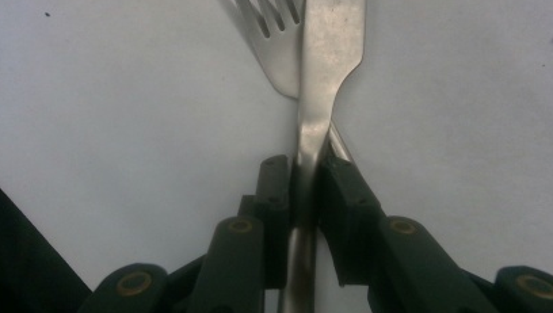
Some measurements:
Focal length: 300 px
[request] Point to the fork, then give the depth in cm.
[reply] 273,37, 10.5 cm
